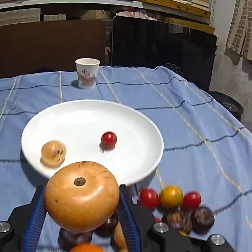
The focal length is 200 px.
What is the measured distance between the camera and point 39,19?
113.3cm

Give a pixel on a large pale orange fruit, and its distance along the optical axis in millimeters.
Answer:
(81, 195), 94 millimeters

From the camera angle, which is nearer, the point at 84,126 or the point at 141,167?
the point at 141,167

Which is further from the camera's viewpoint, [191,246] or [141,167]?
[141,167]

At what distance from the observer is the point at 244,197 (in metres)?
0.31

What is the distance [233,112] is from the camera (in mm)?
1408

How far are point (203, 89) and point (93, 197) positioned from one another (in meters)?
1.89

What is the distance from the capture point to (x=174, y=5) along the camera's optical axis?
1.33 meters

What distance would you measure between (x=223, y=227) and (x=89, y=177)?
0.907 ft

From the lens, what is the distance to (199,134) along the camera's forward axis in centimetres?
46.3

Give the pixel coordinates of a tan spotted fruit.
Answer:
(53, 152)

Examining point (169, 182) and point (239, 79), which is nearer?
point (169, 182)

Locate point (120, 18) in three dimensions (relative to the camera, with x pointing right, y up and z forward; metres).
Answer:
(0.001, 0.740, 1.225)

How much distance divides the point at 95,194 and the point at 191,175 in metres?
0.30

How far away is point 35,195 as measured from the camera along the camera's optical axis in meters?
0.09

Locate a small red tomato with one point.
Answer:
(109, 139)

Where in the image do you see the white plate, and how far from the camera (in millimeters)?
(126, 123), 431 millimeters

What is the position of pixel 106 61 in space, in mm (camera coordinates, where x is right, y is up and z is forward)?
(-130, 482, 1419)

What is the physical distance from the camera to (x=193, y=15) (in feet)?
4.84

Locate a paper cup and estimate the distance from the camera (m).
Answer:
(87,72), 0.552 m

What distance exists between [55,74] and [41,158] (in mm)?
444

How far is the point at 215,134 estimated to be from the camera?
479 mm
